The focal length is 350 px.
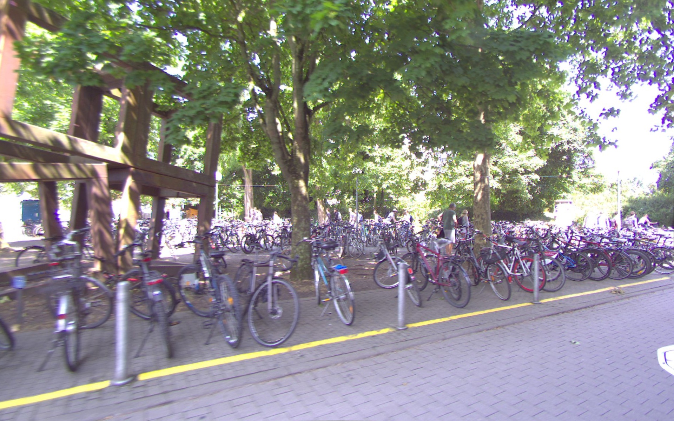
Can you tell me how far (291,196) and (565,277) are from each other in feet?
21.8

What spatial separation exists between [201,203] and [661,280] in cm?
1121

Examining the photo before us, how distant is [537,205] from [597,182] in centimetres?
1539

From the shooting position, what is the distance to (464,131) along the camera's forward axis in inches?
201

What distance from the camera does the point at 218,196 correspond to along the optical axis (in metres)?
34.7

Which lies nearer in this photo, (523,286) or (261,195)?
(523,286)

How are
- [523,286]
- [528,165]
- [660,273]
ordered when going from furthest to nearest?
[528,165], [660,273], [523,286]

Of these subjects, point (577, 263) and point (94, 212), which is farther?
point (577, 263)

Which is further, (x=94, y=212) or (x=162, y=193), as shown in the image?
(x=162, y=193)

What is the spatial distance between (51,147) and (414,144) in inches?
269

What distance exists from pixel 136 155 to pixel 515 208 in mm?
30697

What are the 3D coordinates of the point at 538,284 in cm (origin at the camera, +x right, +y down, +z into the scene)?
(371, 128, 645)

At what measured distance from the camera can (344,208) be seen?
31.2 m

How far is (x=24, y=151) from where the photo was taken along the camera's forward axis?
705 centimetres

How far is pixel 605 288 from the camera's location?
23.5ft

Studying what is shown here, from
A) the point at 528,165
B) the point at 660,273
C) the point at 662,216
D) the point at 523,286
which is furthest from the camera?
the point at 662,216

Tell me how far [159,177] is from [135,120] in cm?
122

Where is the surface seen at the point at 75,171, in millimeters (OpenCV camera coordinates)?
(-4721, -715, 6179)

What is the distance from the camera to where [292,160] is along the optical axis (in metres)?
7.41

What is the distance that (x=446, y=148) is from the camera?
5550 mm

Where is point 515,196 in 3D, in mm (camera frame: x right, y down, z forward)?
(13158, -1145, 25830)

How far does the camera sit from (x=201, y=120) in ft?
15.2

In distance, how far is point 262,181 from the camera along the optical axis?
3189cm
